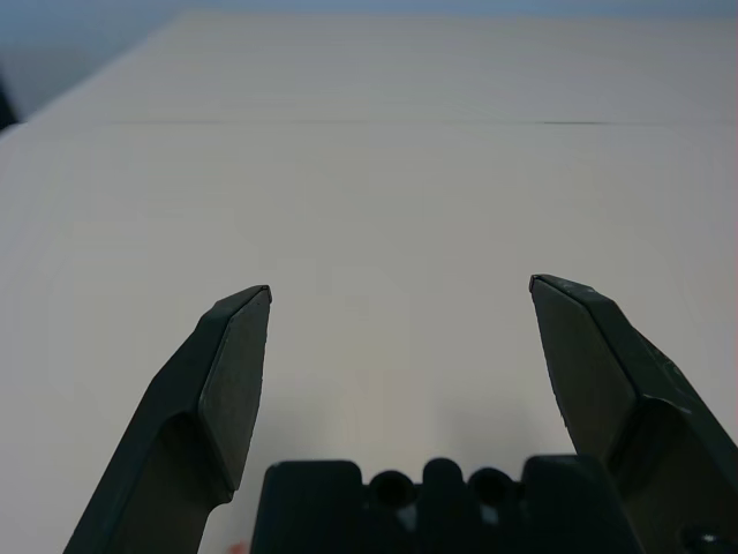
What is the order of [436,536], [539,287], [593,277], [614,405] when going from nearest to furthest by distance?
1. [436,536]
2. [614,405]
3. [539,287]
4. [593,277]

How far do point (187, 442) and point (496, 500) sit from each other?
54mm

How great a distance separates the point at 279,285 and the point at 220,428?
0.509 ft

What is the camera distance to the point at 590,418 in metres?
0.092

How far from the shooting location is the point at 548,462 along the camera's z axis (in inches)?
2.70

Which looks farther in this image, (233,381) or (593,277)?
(593,277)

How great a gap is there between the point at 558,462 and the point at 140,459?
6.5 cm

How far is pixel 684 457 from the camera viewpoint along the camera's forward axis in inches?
2.91

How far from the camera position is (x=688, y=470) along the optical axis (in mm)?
73

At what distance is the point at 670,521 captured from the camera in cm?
7.6

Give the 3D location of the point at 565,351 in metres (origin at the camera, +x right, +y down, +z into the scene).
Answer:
(0.045, 0.017, 0.105)

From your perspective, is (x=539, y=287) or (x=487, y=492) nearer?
(x=487, y=492)

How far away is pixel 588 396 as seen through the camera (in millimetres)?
93

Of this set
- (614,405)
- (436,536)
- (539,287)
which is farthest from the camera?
(539,287)

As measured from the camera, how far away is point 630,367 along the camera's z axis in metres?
0.084

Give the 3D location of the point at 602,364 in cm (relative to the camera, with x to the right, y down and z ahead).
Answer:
(4.6, 1.7, 9.0)

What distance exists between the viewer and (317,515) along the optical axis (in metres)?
0.063

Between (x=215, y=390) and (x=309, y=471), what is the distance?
0.094 feet

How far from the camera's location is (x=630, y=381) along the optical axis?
8.1 cm

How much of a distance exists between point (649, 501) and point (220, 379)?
0.082 m

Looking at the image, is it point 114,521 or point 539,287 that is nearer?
point 114,521

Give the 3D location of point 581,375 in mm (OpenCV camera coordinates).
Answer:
(45, 21, 97)

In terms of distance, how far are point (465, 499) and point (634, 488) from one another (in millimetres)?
40
